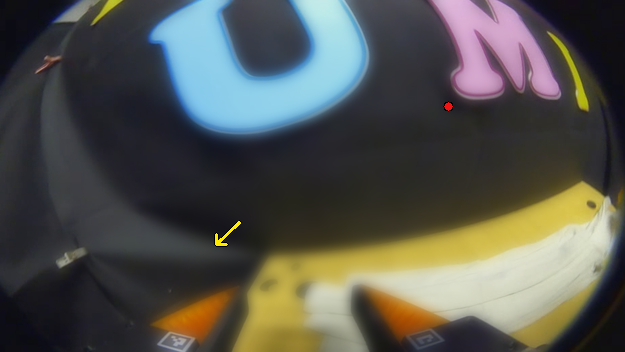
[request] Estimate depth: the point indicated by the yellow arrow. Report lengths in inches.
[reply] About 17.4 in
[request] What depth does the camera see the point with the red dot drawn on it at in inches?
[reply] About 10.2 in
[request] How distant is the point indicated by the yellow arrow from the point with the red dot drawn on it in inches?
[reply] About 21.4 in
